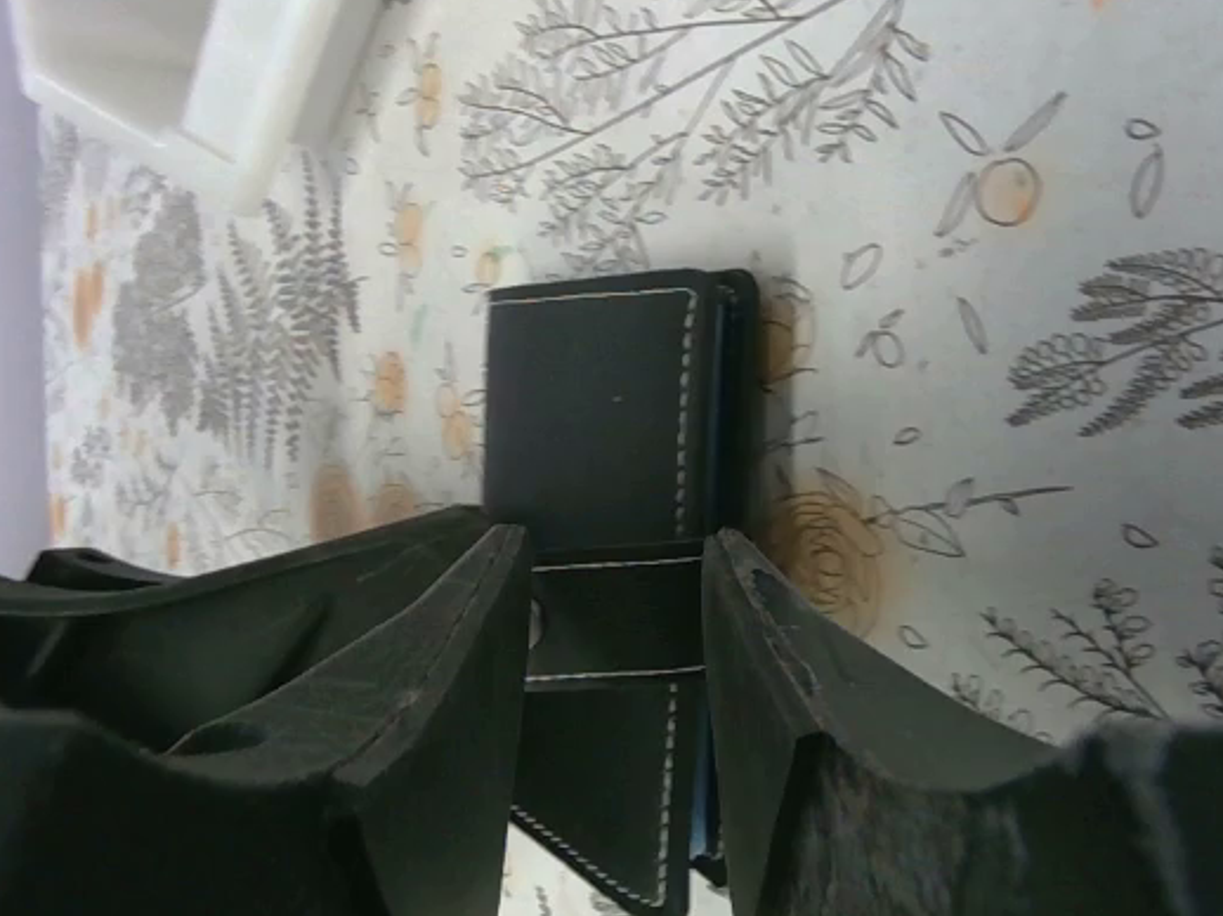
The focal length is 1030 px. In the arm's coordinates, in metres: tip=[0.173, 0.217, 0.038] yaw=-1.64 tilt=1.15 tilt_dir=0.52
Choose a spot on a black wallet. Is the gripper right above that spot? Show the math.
Black wallet: at (622, 388)
Going straight down, the gripper lands at: (779, 536)
Offset right in the picture ≈ -0.020 m
Offset up in the picture ≈ 0.026 m
Picture right, in the arm's axes = (cos(yaw), sin(yaw)) = (cos(-1.64), sin(-1.64)) = (-0.069, -0.998)
Picture up, in the arm's axes = (-sin(yaw), cos(yaw)) = (0.998, -0.069)
Move = offset right × picture right + offset up × picture up = -0.020 × (-0.069, -0.998) + 0.026 × (0.998, -0.069) = (0.027, 0.018) m
New position = tip + move = (0.173, 0.217) + (0.027, 0.018) = (0.200, 0.235) m
Length of the move = √(0.027² + 0.018²) = 0.032 m
Lined up (within 0.02 m)? 0.032 ≥ 0.02, so no
